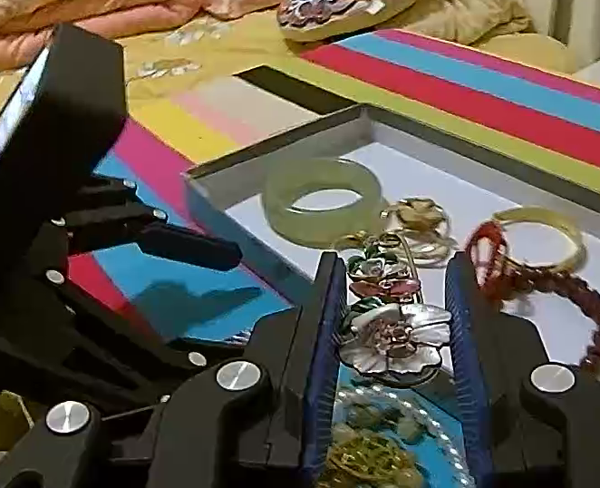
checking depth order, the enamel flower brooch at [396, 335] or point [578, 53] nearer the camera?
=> The enamel flower brooch at [396, 335].
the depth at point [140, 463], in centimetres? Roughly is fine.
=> 7 cm.
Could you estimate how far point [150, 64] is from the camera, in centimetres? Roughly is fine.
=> 111 cm.
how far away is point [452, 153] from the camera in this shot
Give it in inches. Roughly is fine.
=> 15 in.
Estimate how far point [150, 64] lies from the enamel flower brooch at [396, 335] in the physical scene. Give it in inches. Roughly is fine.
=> 44 in.
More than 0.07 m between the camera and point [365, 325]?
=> Yes.
